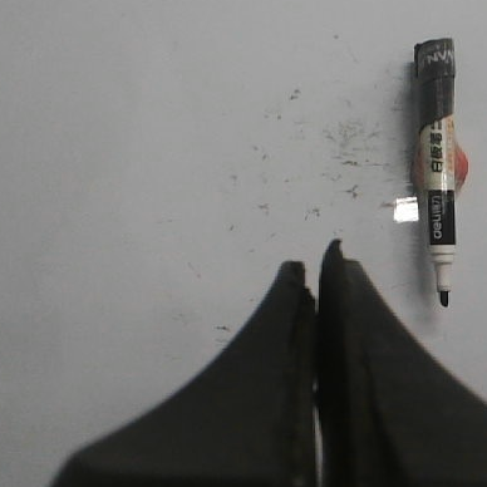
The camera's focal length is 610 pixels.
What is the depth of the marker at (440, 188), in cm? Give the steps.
Physical span: about 13.7 cm
Edges: (435, 41), (444, 305)
Span in pixels = sqrt((444 - 435)^2 + (305 - 41)^2) = 264 px
Depth = focal length * physical span / span in pixels = 610 * 13.7 / 264 = 31.7 cm
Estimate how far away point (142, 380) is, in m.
0.333
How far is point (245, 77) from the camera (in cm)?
35.6
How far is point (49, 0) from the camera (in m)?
0.369
